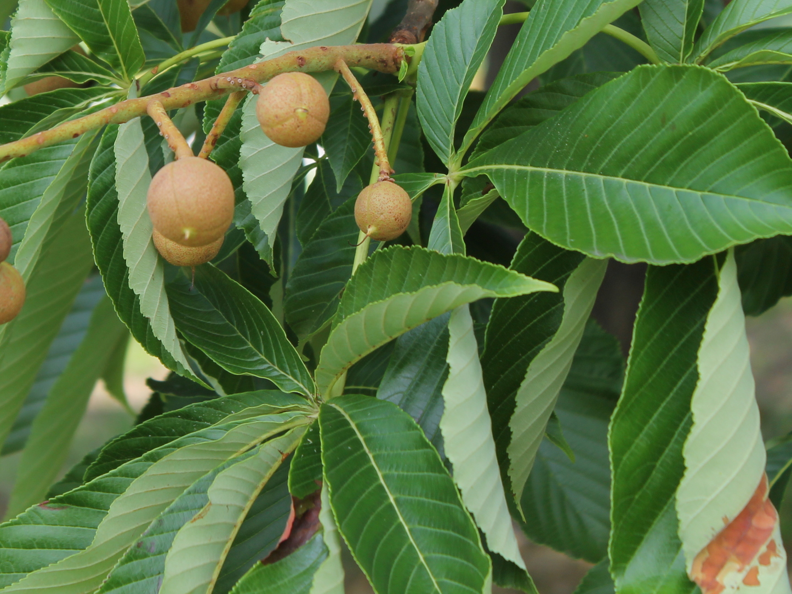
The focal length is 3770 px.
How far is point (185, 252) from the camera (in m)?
1.624
